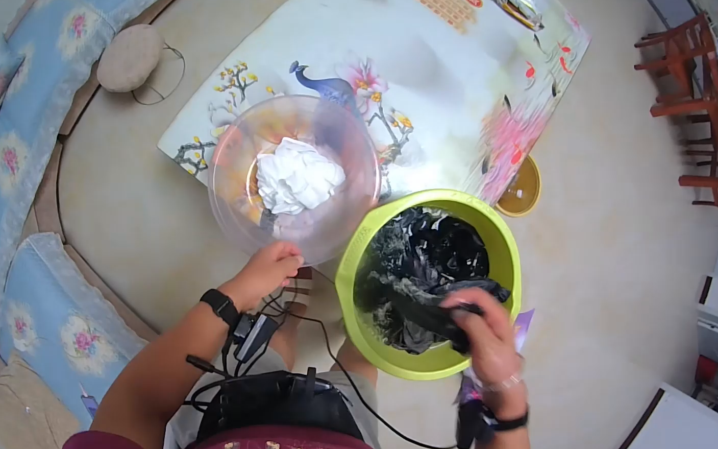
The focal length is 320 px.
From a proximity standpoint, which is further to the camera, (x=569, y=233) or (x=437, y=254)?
(x=569, y=233)

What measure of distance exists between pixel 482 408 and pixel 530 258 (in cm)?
129.6

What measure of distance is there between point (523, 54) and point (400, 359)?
38.31 inches

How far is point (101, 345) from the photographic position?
0.676 metres

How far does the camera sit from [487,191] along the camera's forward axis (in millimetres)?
793

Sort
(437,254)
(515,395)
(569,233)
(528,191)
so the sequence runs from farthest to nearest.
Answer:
(569,233) > (528,191) > (437,254) > (515,395)

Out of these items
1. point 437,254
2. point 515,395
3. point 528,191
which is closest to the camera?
point 515,395

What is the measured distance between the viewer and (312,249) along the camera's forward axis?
740mm

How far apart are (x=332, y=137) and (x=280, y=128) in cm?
12.5

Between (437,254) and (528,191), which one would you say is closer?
(437,254)

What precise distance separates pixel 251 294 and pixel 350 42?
2.186 ft

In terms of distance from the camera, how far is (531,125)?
813 mm

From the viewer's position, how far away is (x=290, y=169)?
2.193 feet

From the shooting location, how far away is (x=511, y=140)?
81.0 centimetres

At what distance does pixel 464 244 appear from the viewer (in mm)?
678

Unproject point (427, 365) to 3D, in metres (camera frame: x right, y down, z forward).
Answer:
(0.157, 0.314, 0.643)

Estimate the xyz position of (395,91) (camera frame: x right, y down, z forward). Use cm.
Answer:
(9.2, -34.2, 75.2)

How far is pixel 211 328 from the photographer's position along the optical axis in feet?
1.064

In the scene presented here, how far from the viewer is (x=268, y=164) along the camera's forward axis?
66.8 centimetres

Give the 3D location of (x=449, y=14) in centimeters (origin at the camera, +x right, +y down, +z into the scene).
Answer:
(27.1, -63.7, 76.2)

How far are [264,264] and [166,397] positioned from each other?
0.220 metres

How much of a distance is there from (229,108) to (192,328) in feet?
1.863
